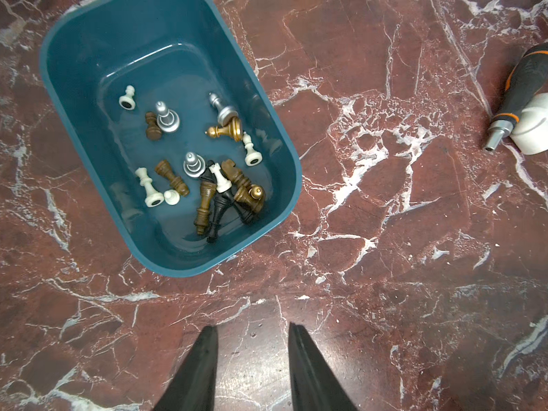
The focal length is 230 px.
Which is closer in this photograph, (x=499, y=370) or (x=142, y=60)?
(x=142, y=60)

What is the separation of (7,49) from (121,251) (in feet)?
0.823

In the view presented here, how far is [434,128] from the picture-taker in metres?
0.329

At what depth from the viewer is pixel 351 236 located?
0.290m

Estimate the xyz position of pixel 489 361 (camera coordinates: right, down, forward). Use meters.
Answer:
(0.262, 0.179, 0.309)

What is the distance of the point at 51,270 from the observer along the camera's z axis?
219mm

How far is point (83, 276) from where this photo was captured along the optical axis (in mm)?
224

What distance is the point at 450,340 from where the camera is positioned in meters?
0.301

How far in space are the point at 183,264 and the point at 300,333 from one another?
149 mm

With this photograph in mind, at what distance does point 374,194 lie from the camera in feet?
0.988

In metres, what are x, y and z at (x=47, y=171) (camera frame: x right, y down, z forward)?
(-0.247, -0.035, 0.227)

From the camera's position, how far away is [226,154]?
265 millimetres

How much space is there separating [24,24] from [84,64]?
0.115 m

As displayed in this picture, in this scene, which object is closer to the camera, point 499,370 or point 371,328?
point 371,328

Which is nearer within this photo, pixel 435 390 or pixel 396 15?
pixel 435 390

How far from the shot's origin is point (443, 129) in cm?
33.1

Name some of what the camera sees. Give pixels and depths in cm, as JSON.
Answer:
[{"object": "box", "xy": [74, 81], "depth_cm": 20.8}]

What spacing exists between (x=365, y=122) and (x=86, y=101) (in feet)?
1.063
